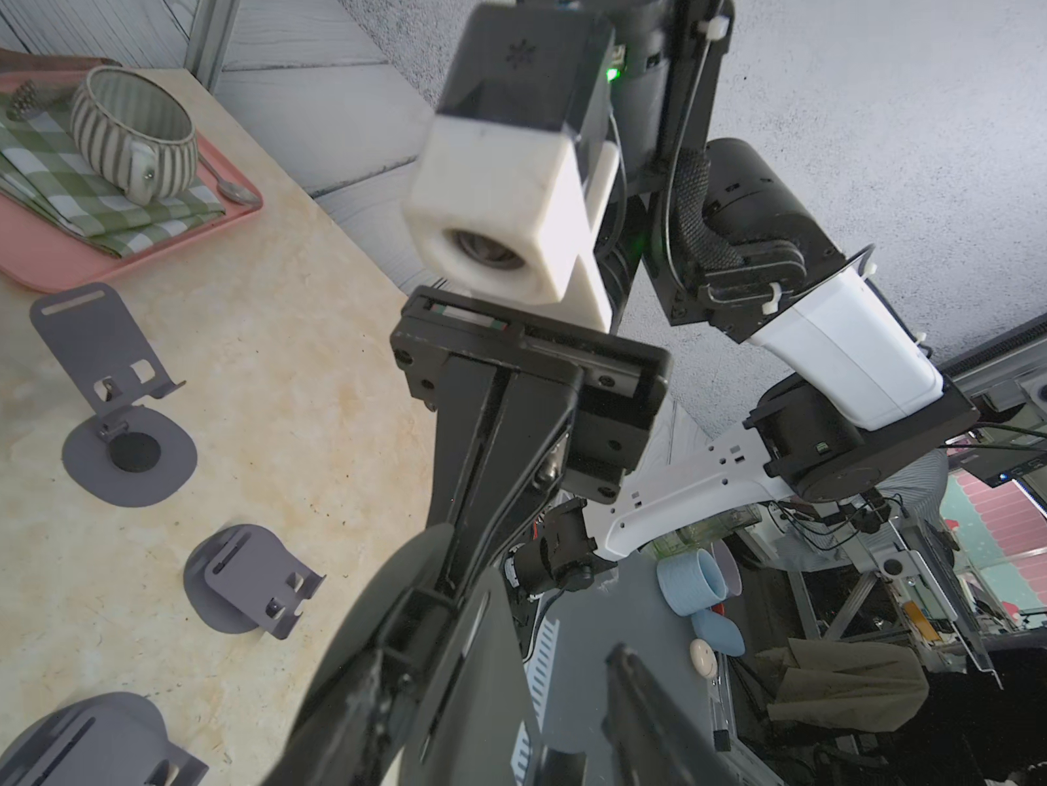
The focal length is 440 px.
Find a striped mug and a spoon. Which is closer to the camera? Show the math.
Striped mug: at (132, 126), depth ≈ 43.6 cm
Spoon: at (232, 189), depth ≈ 55.2 cm
Depths: 43.6 < 55.2
Answer: striped mug
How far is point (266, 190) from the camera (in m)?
0.62
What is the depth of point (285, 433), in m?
0.47
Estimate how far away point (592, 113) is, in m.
0.08
